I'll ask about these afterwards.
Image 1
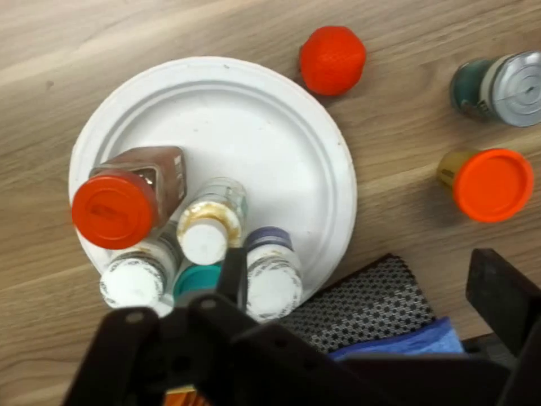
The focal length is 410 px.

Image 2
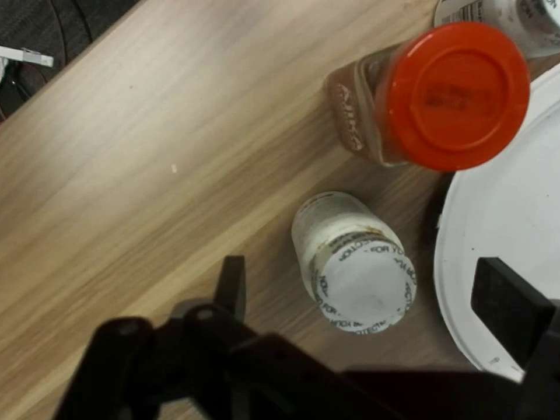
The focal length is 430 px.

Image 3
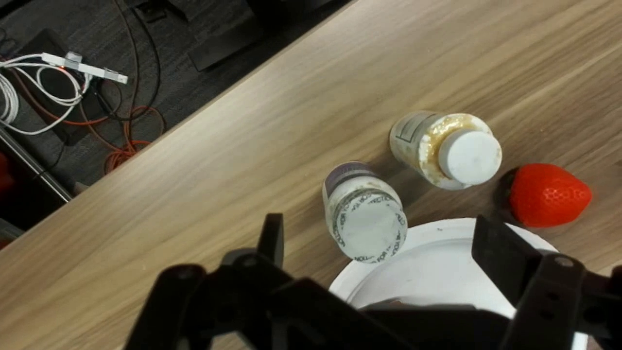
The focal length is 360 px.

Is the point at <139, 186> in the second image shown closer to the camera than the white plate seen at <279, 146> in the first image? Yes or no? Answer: Yes.
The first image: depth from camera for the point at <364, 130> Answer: 32.1 cm.
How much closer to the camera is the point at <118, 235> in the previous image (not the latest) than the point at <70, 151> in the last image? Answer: 109.5 cm.
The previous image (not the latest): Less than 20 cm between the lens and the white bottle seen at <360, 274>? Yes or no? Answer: Yes.
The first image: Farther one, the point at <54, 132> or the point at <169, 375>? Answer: The point at <54, 132>.
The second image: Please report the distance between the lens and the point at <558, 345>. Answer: 9.4 cm.
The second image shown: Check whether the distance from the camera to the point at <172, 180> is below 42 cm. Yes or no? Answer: Yes.
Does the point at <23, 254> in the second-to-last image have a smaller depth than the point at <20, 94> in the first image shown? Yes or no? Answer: Yes.
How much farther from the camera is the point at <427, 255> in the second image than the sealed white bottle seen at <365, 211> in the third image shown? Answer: 6.4 cm.
